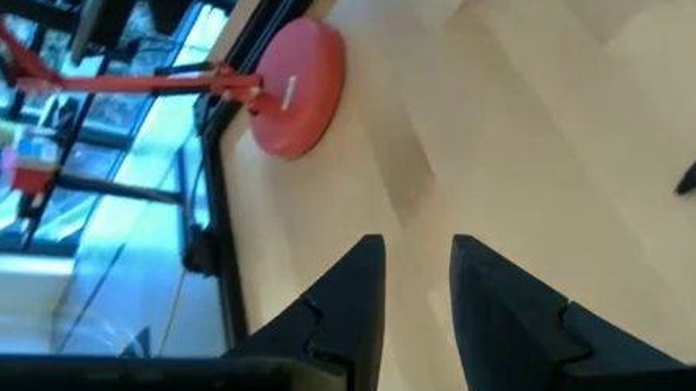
The distance between the lens and the point at (652, 49) is 10.2 in.
The distance from the point at (668, 149) to the point at (580, 388) is 9.5 in.
The direct distance between the point at (74, 184) and the point at (506, 33) works out to 109.2 in.
The camera's distance to the point at (506, 33) is greater than its distance to the point at (580, 388) by 11.2 in.
The depth of the point at (74, 184) is 105.0 in.
